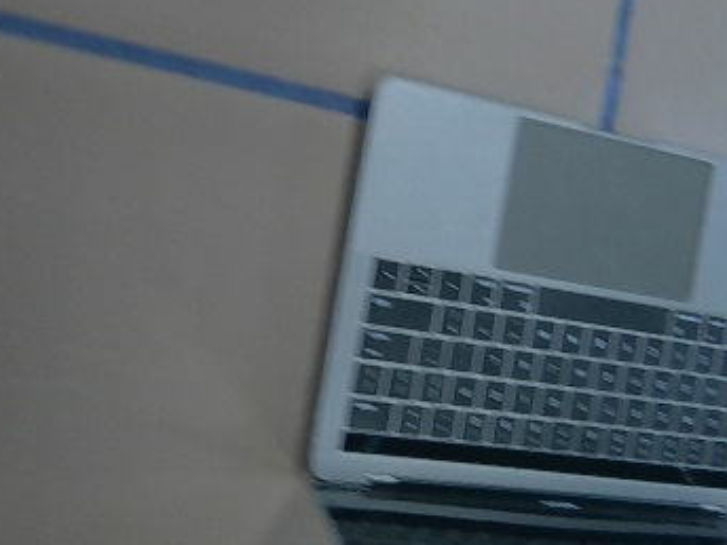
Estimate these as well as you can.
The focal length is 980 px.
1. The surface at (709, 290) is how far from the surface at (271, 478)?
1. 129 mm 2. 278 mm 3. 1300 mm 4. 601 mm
2. 278 mm
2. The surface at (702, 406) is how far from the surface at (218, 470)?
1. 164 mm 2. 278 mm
2. 278 mm
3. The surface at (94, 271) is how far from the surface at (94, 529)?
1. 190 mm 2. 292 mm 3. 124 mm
3. 124 mm
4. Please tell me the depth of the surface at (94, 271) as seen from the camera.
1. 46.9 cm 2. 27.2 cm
1. 46.9 cm
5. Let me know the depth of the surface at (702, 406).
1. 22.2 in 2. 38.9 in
1. 22.2 in
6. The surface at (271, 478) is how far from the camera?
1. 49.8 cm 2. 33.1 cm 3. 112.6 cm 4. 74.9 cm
1. 49.8 cm
